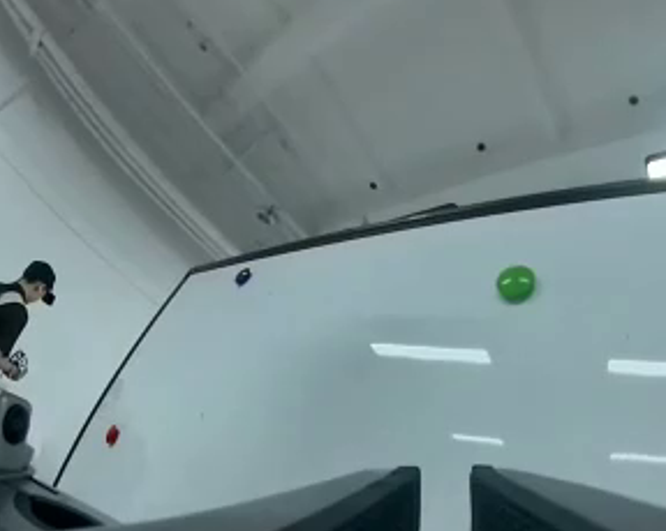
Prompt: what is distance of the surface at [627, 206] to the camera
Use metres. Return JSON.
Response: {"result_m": 0.204}

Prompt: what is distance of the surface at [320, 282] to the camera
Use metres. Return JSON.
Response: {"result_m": 0.399}

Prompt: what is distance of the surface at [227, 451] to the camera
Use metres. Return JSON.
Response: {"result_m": 0.300}

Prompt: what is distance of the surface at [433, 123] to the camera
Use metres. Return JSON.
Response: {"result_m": 2.316}

